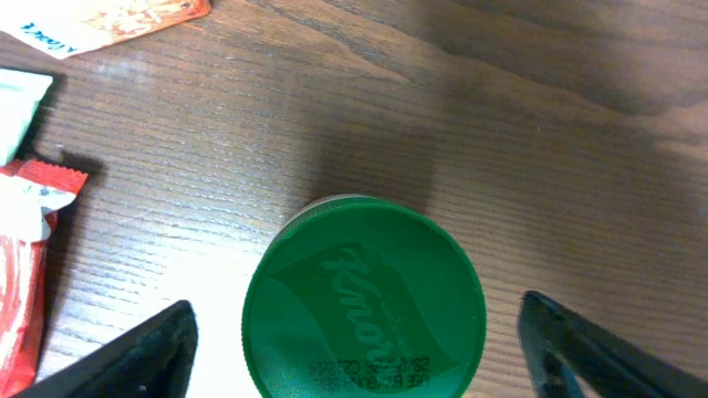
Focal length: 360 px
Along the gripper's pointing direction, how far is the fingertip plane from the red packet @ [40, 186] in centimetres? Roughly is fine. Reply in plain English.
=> In the pointing direction, the distance still to close between the jaws and the red packet @ [40, 186] is 6cm.
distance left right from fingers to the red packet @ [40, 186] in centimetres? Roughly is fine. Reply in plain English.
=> The sideways correction needed to align the end effector with the red packet @ [40, 186] is 13cm to the left.
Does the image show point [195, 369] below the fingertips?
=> Yes.
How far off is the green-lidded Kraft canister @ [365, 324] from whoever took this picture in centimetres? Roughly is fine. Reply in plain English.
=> The distance between the lens and the green-lidded Kraft canister @ [365, 324] is 9cm.
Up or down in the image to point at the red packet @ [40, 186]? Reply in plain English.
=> To point straight at the red packet @ [40, 186], the robot's hand shifts in its camera picture up.
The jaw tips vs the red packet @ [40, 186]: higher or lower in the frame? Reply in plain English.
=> In the frame, the jaw tips appear lower than the red packet @ [40, 186].
